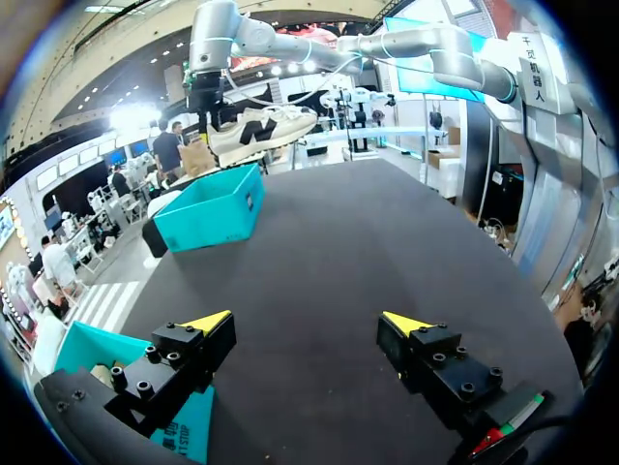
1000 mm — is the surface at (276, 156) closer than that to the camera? Nope.
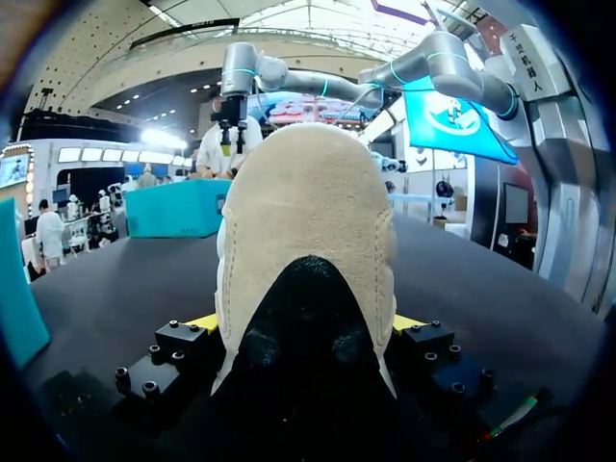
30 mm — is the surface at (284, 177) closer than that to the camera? Nope.
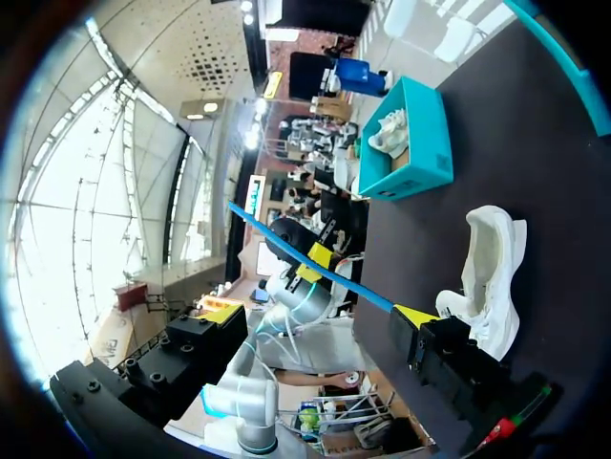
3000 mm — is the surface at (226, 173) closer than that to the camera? Nope.
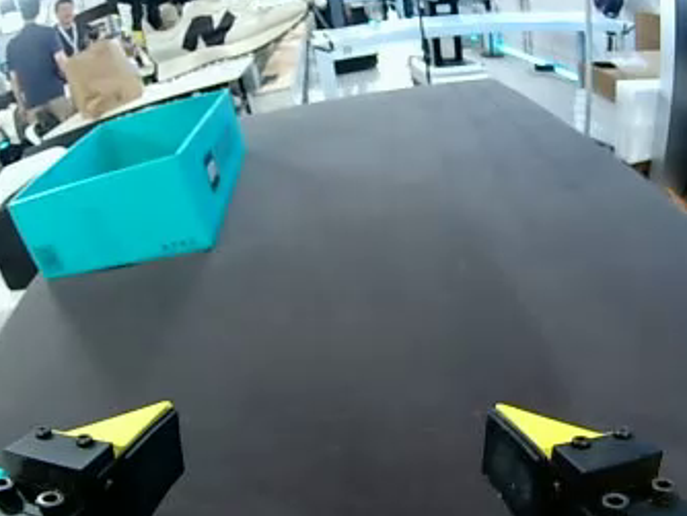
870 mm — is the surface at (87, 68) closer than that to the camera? Nope.
